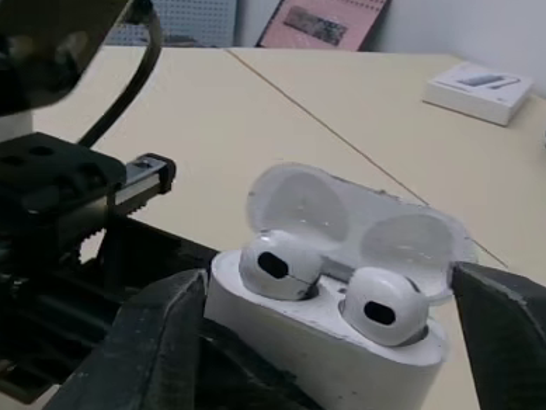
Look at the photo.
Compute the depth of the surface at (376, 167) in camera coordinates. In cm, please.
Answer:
46.6
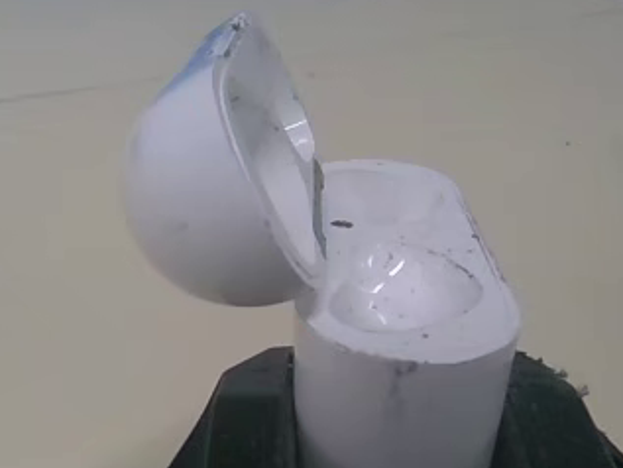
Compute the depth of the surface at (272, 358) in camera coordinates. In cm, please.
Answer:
8.3
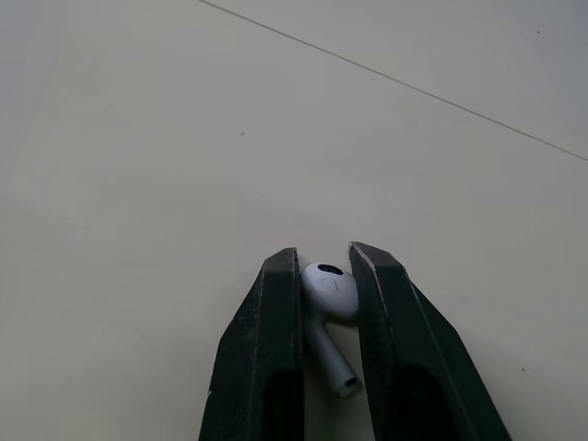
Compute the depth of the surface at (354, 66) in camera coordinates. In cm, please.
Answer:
17.4
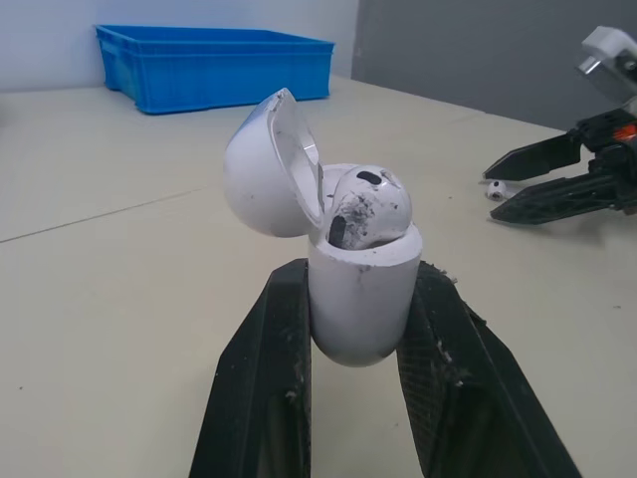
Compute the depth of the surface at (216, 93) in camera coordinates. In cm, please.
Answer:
49.1
